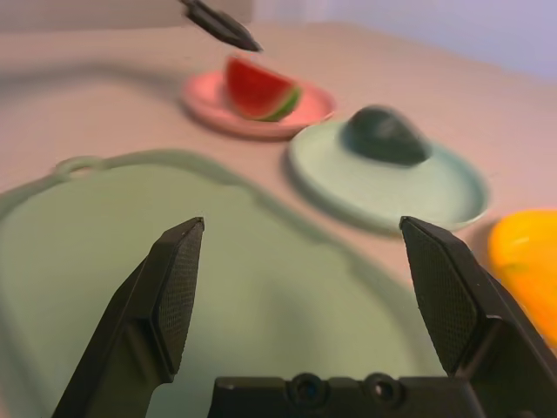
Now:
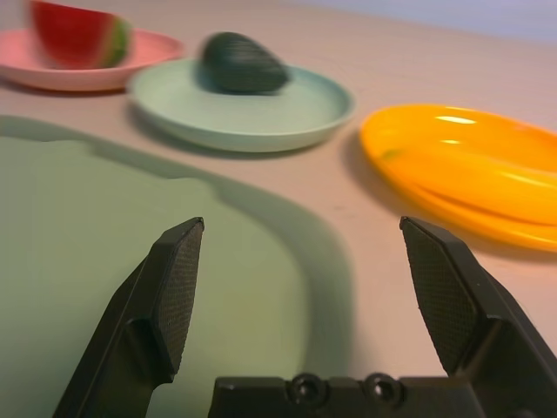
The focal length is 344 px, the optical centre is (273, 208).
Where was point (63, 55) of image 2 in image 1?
[240, 101]
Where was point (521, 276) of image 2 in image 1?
out of view
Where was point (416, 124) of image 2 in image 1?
[550, 234]
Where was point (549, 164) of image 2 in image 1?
out of view
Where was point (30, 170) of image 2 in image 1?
[210, 205]
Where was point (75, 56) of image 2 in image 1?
[249, 104]
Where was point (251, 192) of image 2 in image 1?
[374, 270]
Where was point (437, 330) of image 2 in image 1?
on the gripper
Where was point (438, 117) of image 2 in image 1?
out of view
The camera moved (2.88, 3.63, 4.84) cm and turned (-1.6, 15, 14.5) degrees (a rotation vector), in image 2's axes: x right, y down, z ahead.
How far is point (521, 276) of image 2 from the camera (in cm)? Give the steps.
In image 1: out of view, so can't triangulate
Depth by eye ≈ 17.8 cm
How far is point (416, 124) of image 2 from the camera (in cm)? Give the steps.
In image 1: (550, 234)
Lens distortion: small
With the camera's turn undone = (550, 234) rotated by (1.6, -15, -14.5) degrees = (423, 172)
Disparity in y = 172 - 124 = 48 px
Pixels from centre = 172 - 208 = -36 px
Depth = (focal length * move down - pixels from centre * move ahead) / disparity = (344 * 3.63 - (-36) * 4.84) / 48 = (1248.72 - (-174.24)) / 48 = 1422.96 / 48 = 29.6 cm
